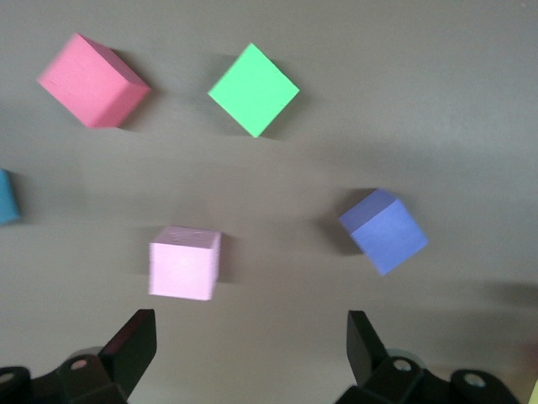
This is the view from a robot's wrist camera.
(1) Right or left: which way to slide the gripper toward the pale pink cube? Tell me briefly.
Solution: Confirmed: left.
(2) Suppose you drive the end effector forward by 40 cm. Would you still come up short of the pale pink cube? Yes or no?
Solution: no
